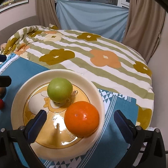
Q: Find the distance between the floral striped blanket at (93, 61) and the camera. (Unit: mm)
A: 579 mm
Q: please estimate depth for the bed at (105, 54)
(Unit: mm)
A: 655 mm
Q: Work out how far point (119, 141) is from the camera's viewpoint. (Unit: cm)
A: 12 cm
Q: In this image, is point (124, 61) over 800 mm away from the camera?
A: no
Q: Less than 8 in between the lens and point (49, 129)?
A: yes
